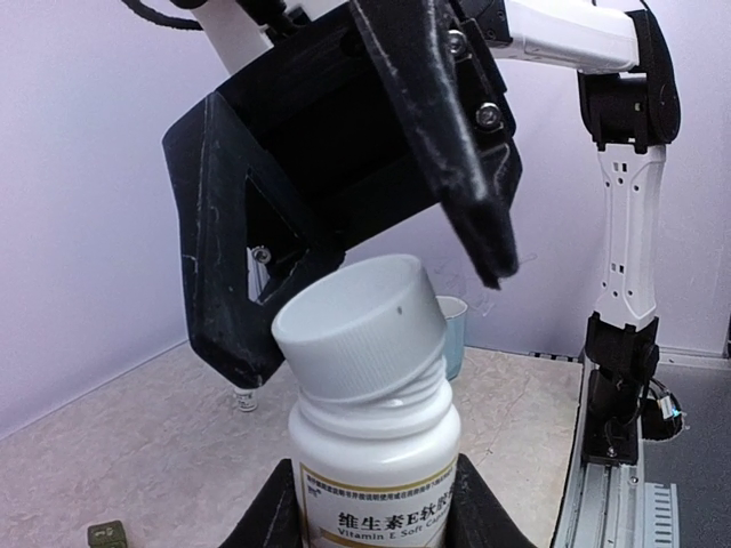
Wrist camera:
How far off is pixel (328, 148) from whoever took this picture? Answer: About 11.4 centimetres.
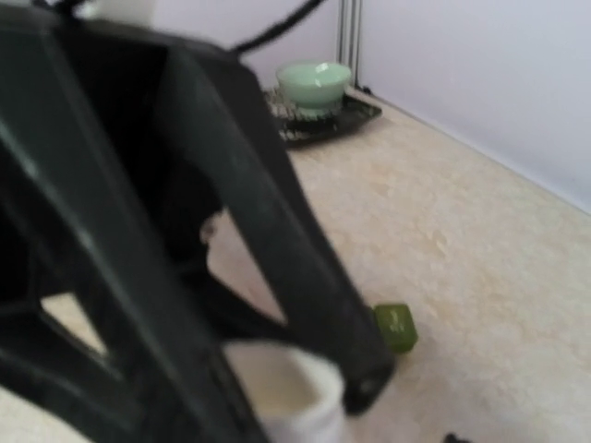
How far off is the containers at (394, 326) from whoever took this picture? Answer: About 35.2 centimetres.
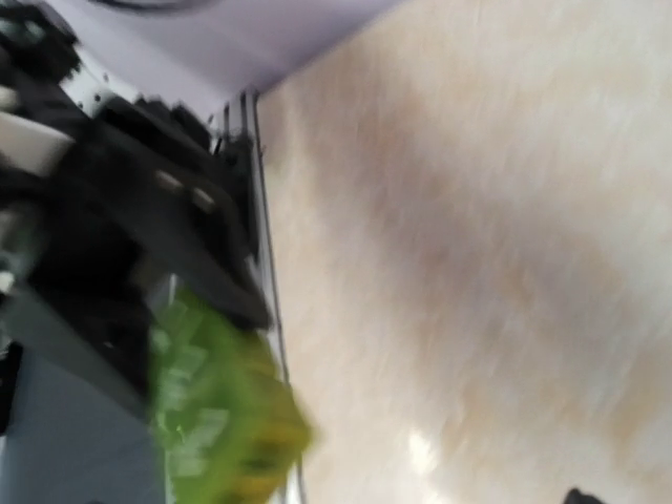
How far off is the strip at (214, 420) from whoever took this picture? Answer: About 13.2 centimetres.
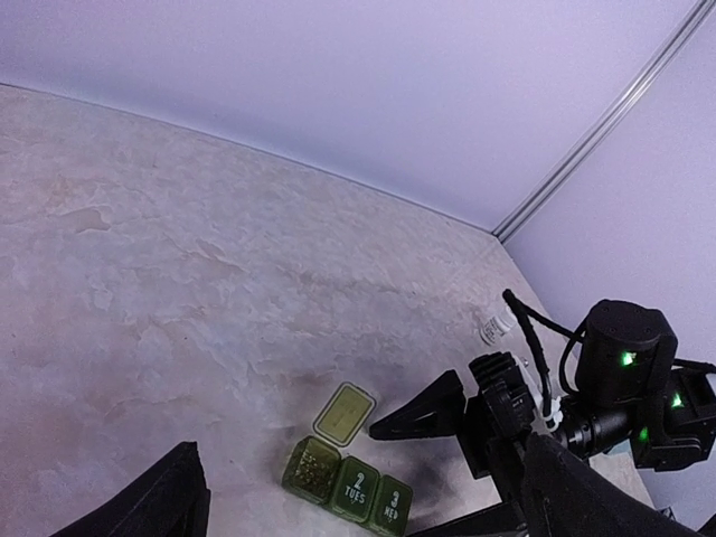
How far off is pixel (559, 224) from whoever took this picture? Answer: About 81.1 centimetres.
